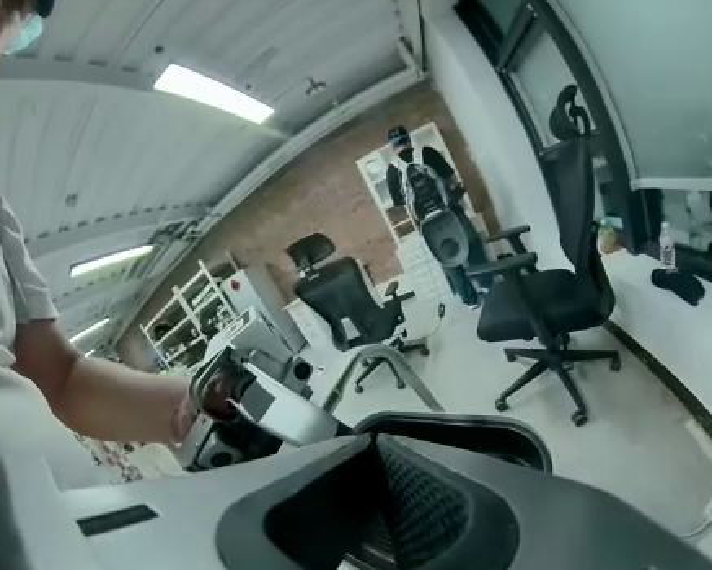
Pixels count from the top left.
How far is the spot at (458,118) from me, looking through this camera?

2.548 m

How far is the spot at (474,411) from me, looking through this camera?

1.114 m

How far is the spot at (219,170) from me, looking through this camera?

3.160 m

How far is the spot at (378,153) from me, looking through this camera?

2.823 m

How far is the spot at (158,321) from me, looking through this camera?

4.514 m

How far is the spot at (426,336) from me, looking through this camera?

2.142 m

